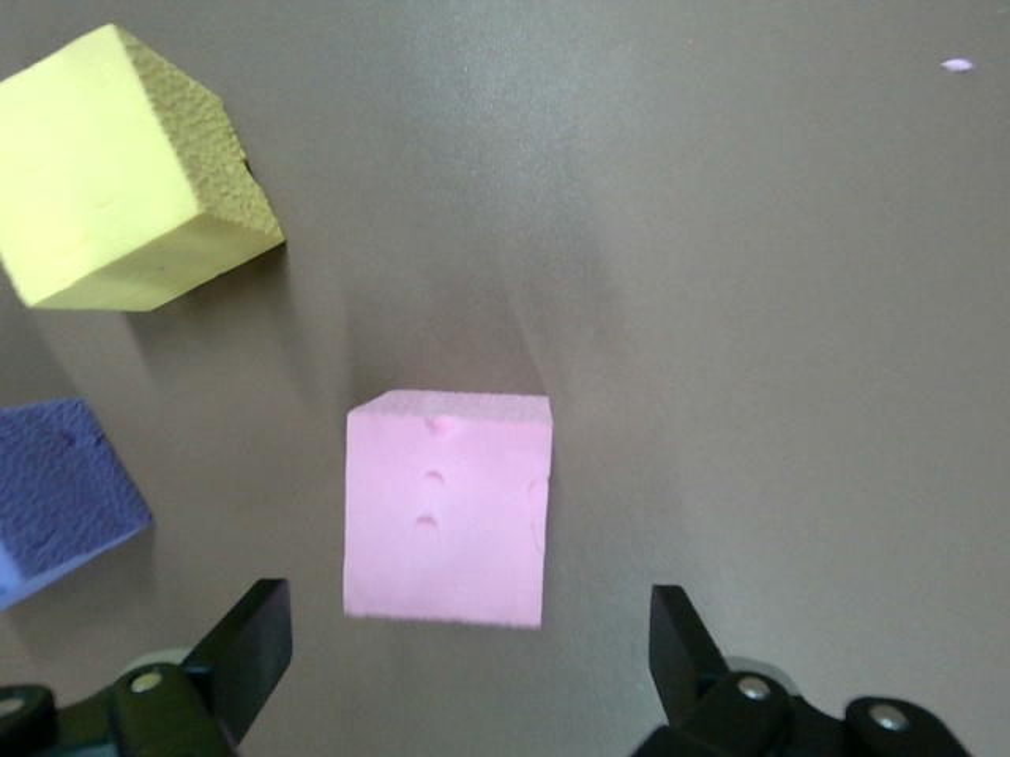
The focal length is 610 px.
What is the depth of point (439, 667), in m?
0.25
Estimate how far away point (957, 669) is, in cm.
23.7
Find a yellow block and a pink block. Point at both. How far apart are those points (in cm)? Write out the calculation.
Yellow block: at (131, 197), depth: about 17.4 cm
Pink block: at (447, 466), depth: about 17.9 cm
Offset in the image plane: about 11.9 cm
Depth offset = 17.9 - 17.4 = 0.5 cm
Total distance = sqrt(offset in the image plane^2 + depth offset^2) = sqrt(11.9^2 + 0.5^2) = 11.9 cm
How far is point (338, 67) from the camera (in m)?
0.22
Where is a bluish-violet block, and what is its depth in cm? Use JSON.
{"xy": [71, 503], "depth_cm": 21.5}
